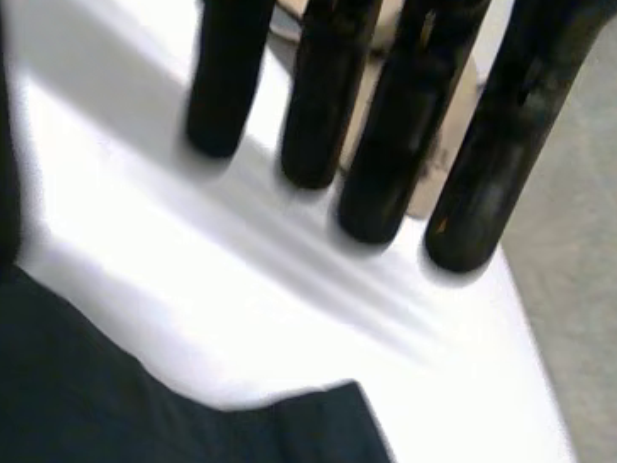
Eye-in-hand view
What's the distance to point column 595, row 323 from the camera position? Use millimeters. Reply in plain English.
Depth: 685 mm.
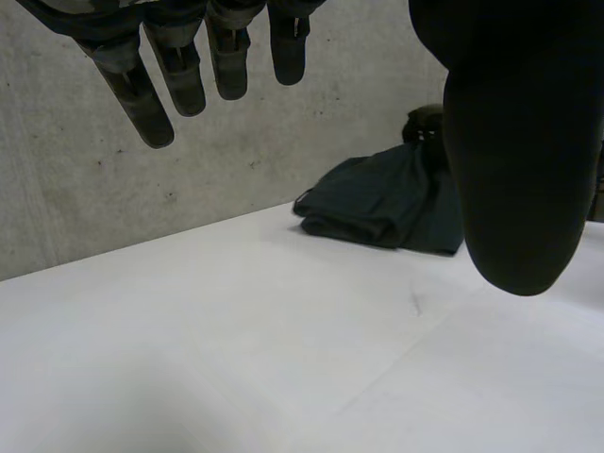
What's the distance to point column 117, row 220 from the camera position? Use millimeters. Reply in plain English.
Depth: 652 mm.
